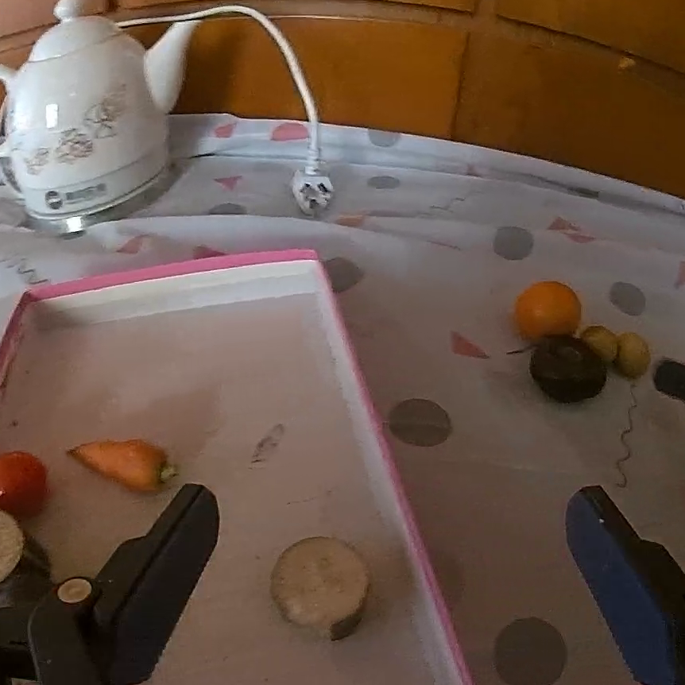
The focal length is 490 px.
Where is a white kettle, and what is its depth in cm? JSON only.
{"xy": [87, 101], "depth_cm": 27.5}
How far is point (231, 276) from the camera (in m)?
0.267
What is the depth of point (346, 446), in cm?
21.5
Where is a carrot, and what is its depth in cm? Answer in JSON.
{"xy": [132, 463], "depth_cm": 17.4}
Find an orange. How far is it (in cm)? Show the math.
Location: (547, 309)
Edges: (542, 281), (551, 334)
Apparent size = sqrt((551 - 542)**2 + (334 - 281)**2) = 54 px
Actual size ~ 3.2 cm
Depth = focal length * actual size / apparent size = 490 * 3.2 / 54 = 29.0 cm
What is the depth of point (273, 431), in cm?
21.6
